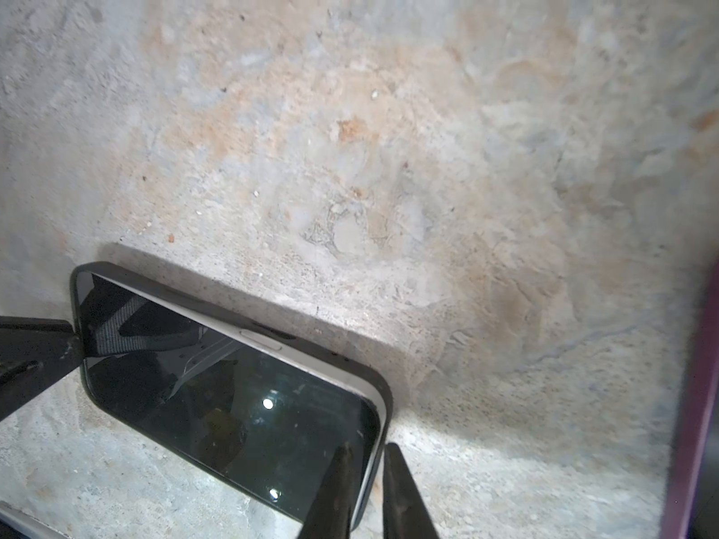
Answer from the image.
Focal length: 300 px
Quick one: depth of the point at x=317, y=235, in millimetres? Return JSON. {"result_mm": 111}
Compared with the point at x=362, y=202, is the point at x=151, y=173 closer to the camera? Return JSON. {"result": false}
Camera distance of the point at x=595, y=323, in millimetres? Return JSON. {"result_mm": 90}
